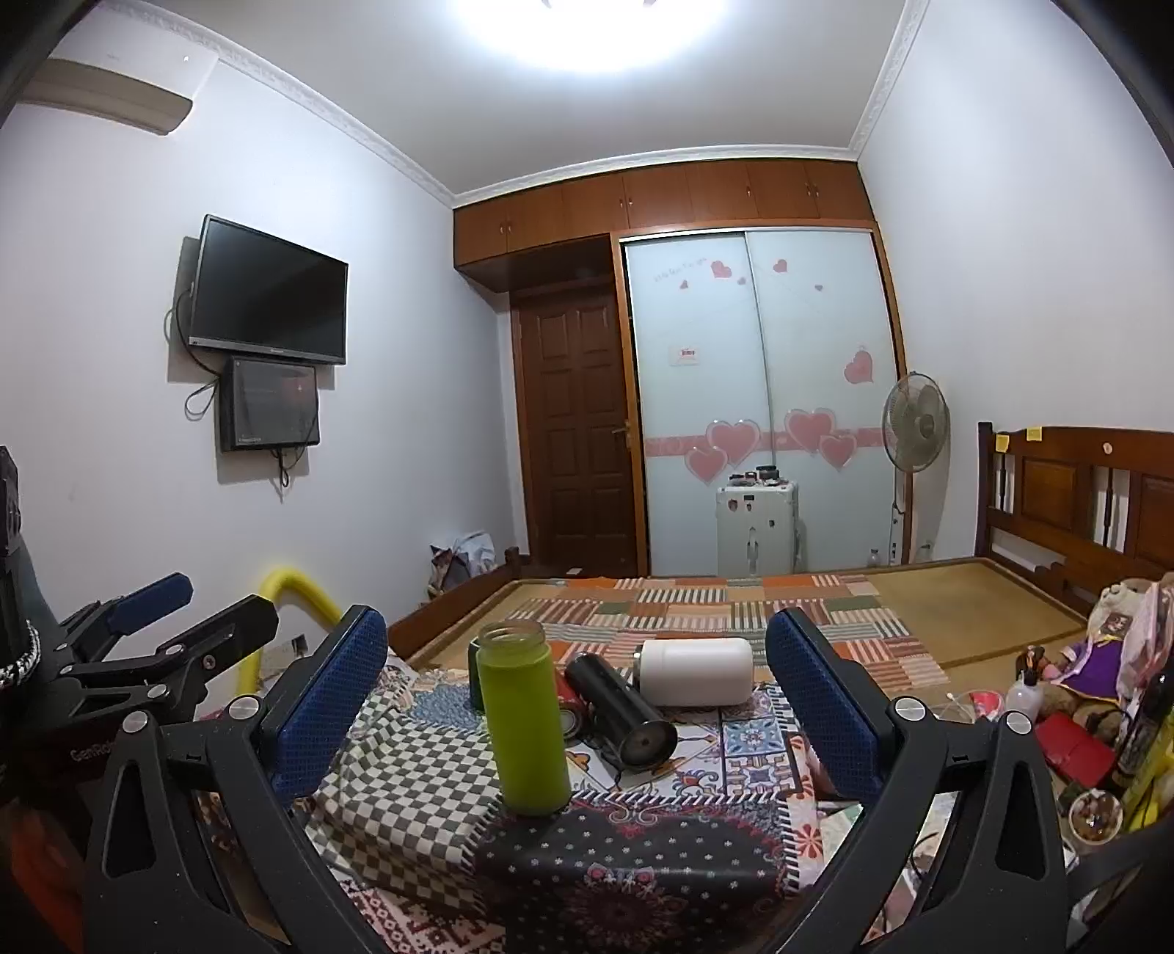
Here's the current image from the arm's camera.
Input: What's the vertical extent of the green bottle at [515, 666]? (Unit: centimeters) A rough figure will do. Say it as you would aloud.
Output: eighteen centimetres
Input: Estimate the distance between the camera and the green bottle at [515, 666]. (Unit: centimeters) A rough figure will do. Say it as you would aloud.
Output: thirty-two centimetres
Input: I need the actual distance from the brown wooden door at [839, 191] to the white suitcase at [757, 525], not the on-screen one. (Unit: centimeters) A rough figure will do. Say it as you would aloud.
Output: one hundred ninety-eight centimetres
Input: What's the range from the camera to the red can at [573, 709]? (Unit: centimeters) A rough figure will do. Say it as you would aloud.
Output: forty-five centimetres
